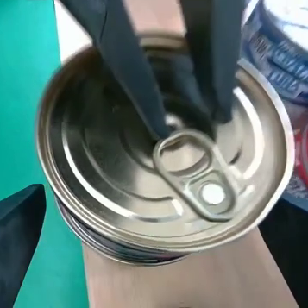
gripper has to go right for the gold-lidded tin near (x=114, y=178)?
no
